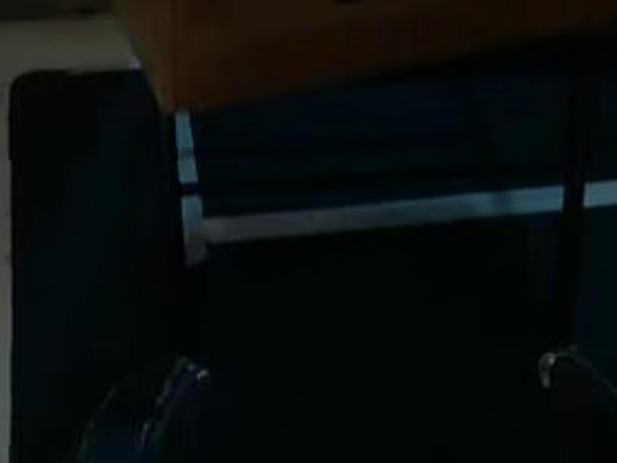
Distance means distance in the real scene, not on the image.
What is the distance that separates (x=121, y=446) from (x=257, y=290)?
0.850m

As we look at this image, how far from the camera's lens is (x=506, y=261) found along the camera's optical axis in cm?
98.0

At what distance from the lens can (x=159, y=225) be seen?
3.209ft

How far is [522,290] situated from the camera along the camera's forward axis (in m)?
0.952

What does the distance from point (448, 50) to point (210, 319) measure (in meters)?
0.417

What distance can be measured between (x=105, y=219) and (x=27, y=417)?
0.243 meters

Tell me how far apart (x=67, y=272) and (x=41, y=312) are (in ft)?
0.175

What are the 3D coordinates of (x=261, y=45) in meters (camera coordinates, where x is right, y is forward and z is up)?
(-0.027, 0.526, 0.106)

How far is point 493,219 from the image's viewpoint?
1.019 meters

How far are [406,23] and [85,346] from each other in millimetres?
482

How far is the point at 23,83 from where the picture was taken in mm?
1110

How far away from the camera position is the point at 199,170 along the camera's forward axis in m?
1.036

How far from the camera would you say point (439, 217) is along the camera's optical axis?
3.333ft

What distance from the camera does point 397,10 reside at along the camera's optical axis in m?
0.543

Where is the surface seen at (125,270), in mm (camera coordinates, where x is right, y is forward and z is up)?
(-187, 937, -40)

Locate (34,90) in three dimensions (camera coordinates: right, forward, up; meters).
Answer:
(-0.329, 1.105, 0.169)

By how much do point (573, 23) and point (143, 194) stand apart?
53.6cm

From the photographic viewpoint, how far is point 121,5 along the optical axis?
2.023ft
